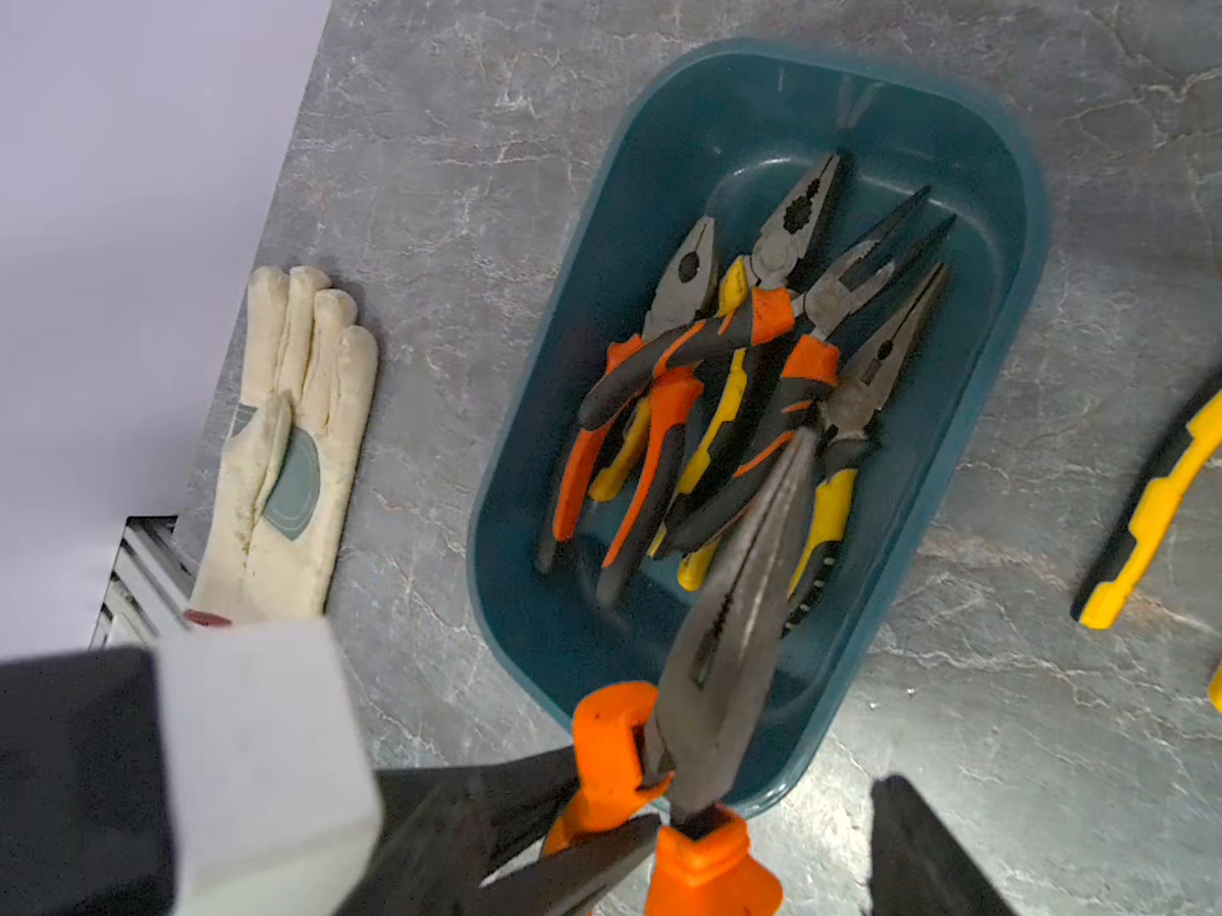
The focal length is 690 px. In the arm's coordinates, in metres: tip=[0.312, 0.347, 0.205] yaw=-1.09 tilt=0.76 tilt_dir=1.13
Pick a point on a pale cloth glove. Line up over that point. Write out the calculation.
Pale cloth glove: pixel (290, 451)
Going straight down, the gripper lands at: (921, 630)
Gap right in the picture ≈ -0.400 m
Gap up in the picture ≈ 0.079 m
Picture right, in the arm's axes = (cos(yaw), sin(yaw)) = (cos(-1.09), sin(-1.09)) = (0.462, -0.887)
Picture up, in the arm's axes = (-sin(yaw), cos(yaw)) = (0.887, 0.462)
Move = gap right × picture right + gap up × picture up = -0.400 × (0.462, -0.887) + 0.079 × (0.887, 0.462) = (-0.115, 0.391) m
New position = tip + move = (0.312, 0.347) + (-0.115, 0.391) = (0.197, 0.738) m
Distance to move = √((-0.115)² + 0.391²) = 0.408 m
Already lined up (within 0.02 m)? 0.408 ≥ 0.02, so no
